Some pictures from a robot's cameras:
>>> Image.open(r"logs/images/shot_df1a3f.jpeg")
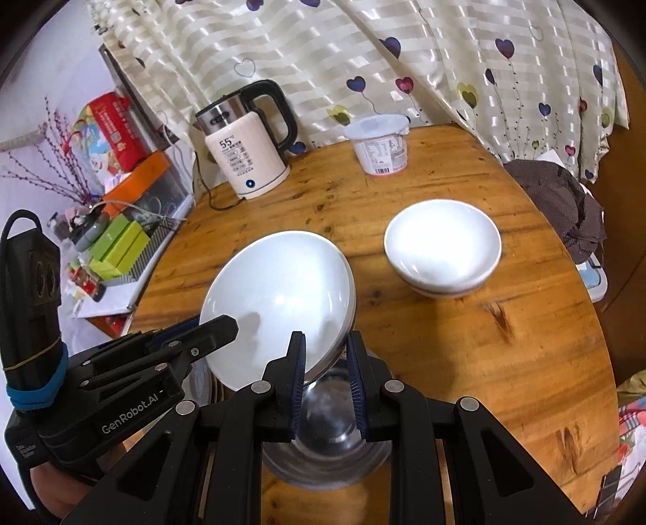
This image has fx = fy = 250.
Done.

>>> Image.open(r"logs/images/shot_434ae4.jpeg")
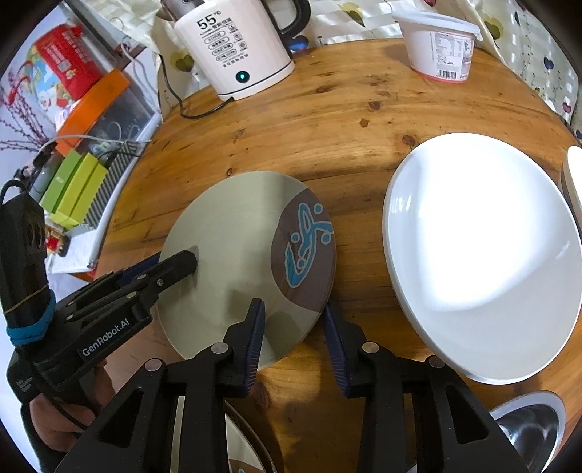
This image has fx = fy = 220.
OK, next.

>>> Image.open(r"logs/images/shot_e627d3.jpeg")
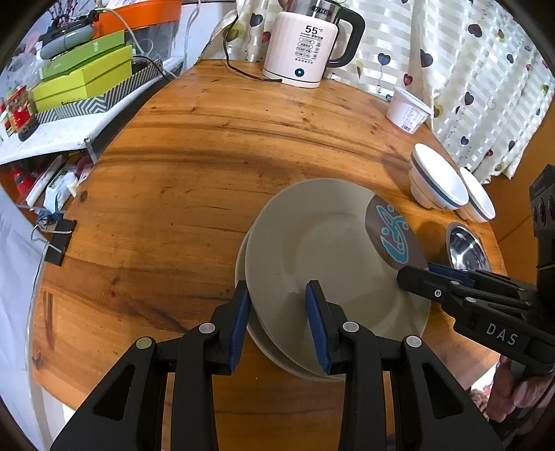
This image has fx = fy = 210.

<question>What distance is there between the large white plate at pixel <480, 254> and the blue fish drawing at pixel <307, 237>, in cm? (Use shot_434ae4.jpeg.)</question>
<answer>9.8 cm</answer>
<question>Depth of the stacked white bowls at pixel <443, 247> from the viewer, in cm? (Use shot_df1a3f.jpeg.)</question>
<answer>23.9 cm</answer>
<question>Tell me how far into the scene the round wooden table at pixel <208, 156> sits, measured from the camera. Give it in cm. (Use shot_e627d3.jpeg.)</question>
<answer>21.7 cm</answer>
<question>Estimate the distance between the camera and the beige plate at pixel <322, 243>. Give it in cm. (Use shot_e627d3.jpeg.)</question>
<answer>14.9 cm</answer>
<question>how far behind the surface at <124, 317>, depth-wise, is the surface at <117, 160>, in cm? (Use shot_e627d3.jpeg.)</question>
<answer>7.1 cm</answer>
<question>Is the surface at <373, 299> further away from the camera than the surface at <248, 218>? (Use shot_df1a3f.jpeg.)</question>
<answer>no</answer>
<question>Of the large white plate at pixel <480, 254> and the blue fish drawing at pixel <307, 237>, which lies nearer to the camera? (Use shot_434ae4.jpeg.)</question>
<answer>the large white plate</answer>
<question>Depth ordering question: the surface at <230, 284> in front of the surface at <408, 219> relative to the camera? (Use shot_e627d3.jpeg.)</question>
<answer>yes</answer>
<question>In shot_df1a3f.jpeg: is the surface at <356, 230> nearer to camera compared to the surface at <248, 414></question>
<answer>no</answer>
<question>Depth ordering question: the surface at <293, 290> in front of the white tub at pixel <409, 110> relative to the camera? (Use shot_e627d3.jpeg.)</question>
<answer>yes</answer>
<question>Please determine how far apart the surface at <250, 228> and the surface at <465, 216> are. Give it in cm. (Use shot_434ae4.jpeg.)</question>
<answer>13.4 cm</answer>
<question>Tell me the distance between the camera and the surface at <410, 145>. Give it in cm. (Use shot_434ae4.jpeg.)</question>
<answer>15.2 cm</answer>
